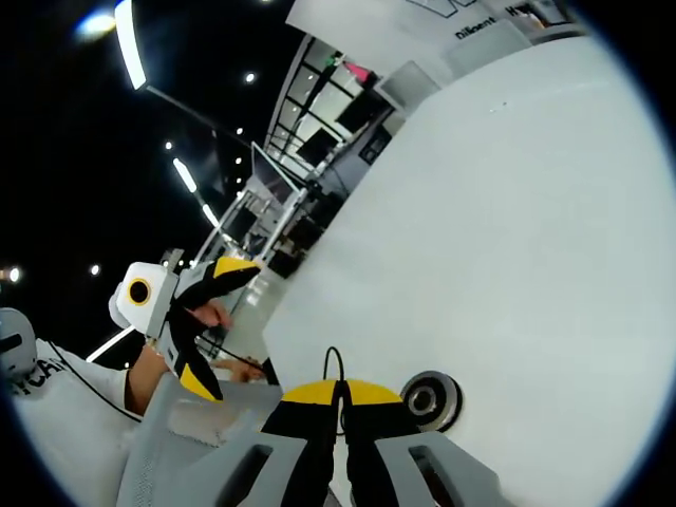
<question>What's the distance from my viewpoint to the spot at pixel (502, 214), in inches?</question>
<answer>6.4 inches</answer>
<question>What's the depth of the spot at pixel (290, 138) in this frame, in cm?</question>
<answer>393.9 centimeters</answer>
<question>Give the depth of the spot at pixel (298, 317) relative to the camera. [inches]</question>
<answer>15.9 inches</answer>
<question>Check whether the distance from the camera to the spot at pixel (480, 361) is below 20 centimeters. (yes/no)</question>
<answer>yes</answer>
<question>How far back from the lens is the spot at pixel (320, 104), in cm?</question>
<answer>289.4 centimeters</answer>
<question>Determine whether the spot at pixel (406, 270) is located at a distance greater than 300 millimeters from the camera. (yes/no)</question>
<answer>no</answer>
